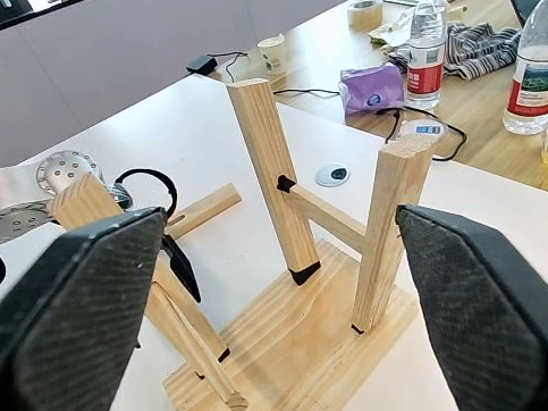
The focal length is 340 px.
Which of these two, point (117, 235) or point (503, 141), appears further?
point (503, 141)

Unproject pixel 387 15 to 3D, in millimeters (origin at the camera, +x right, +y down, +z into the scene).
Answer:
(378, -633, 1143)

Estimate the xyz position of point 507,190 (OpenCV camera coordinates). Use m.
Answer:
(0.321, -0.021, 0.472)

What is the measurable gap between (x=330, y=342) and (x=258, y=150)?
0.208m

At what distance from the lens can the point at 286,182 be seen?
12.40 inches

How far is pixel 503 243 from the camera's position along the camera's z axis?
0.219ft

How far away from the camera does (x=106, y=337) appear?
7.1 centimetres

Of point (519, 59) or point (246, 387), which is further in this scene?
point (519, 59)

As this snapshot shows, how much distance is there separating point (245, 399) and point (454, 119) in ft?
1.933

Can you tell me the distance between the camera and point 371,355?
1.102ft

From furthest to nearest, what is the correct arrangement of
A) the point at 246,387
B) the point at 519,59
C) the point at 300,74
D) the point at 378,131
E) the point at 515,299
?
1. the point at 300,74
2. the point at 378,131
3. the point at 519,59
4. the point at 246,387
5. the point at 515,299

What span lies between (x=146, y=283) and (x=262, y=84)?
19.7cm

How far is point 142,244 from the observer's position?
0.290ft

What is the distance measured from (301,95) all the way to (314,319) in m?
0.619

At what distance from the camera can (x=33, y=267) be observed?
0.208 feet

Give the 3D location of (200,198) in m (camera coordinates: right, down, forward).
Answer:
(-0.134, -0.014, 0.629)

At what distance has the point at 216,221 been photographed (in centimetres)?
57.2

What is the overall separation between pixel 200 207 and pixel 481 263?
21.42 inches

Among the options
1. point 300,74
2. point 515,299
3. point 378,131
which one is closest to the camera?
point 515,299

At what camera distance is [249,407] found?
32.2 centimetres

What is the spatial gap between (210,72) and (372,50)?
527mm

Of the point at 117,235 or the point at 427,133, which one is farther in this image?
the point at 427,133

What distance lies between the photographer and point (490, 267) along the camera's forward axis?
0.061 m
